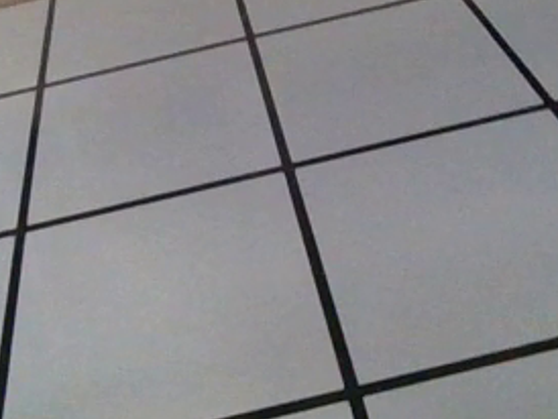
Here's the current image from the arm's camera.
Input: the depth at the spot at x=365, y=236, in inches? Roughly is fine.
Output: Approximately 10 inches.
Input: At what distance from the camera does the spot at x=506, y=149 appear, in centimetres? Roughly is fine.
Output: The spot at x=506, y=149 sits about 28 centimetres away.
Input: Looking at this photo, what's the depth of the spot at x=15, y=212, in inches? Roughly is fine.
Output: The camera is 12 inches from the spot at x=15, y=212.
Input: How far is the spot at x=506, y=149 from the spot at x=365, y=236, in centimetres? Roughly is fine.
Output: Somewhere around 6 centimetres.
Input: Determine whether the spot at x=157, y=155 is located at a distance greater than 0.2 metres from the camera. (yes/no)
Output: yes
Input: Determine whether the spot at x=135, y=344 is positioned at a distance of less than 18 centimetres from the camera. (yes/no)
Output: no
